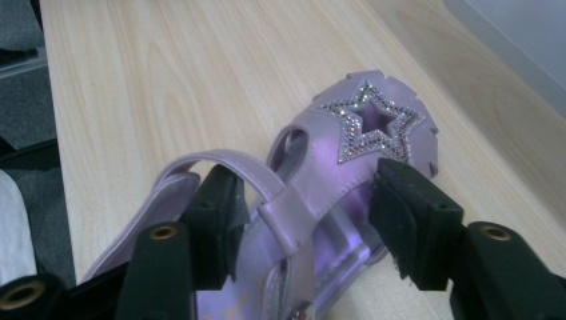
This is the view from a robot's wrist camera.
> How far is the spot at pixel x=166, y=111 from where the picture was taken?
Depth: 17.4 centimeters.
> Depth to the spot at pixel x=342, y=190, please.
It's 9.8 centimeters away.
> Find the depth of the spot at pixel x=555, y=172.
Roughly 15.9 centimeters.
